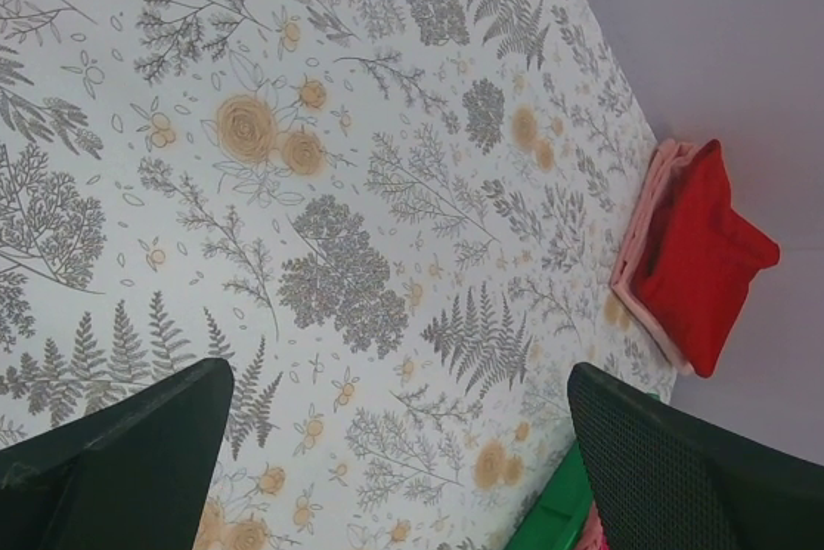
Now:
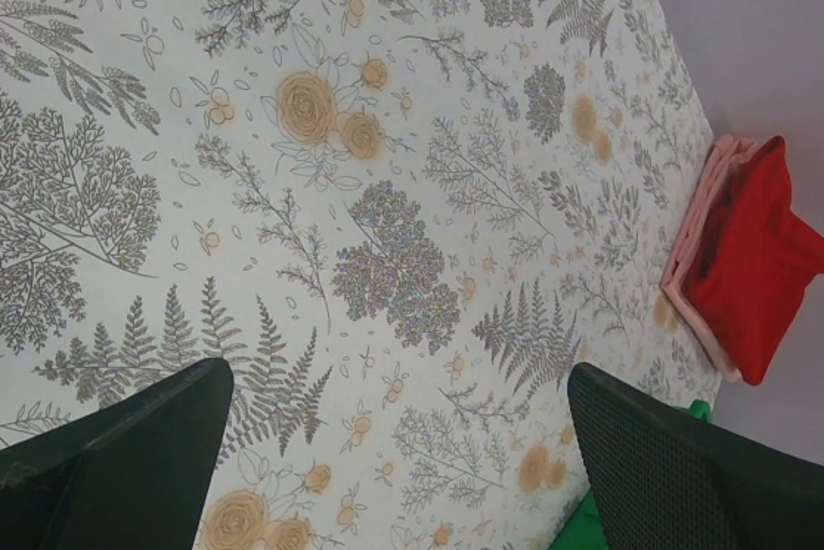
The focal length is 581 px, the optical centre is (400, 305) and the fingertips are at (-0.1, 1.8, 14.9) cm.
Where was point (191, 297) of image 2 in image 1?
[139, 311]
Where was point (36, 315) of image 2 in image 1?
out of view
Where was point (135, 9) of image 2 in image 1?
[74, 43]
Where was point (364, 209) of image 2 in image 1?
[307, 222]
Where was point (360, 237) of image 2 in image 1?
[304, 249]
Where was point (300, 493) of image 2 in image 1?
[255, 495]
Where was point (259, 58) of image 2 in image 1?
[198, 84]
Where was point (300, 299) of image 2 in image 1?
[247, 310]
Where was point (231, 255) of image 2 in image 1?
[177, 270]
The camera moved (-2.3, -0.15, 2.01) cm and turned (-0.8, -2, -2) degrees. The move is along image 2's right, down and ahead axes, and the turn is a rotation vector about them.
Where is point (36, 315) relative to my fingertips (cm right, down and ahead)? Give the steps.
In image 1: out of view, so can't triangulate
Depth ≈ 24.7 cm
Right of the camera ≈ -15.7 cm
Down from the camera ≈ 0.4 cm
Offset = (right, down, depth) − fingertips = (-15.7, 0.4, 24.7) − (-0.1, 1.8, 14.9) = (-15.6, -1.4, 9.8) cm
If I closed now, would that point be between the fingertips? no
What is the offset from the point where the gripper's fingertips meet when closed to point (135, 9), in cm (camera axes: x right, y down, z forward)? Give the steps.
In image 1: (74, 43)
Lens distortion: small
With the camera's turn undone = (74, 43) rotated by (0.8, 2, 2) degrees = (107, 27)
Parallax in x = 107 − 135 = -28 px
Pixels from centre = 107 − 400 = -293 px
Depth = (focal length × move right − pixels from centre × move ahead) / parallax = (581 × (-2.3) − (-293) × 2.01) / (-28) = (-1336.3 − (-588.93)) / (-28) = -747.37 / (-28) = 26.7 cm
Right of the camera ≈ -12.4 cm
Down from the camera ≈ -13.7 cm
Offset = (right, down, depth) − fingertips = (-12.4, -13.7, 26.7) − (-0.1, 1.8, 14.9) = (-12.3, -15.5, 11.8) cm
If I closed now, would that point be between the fingertips? no
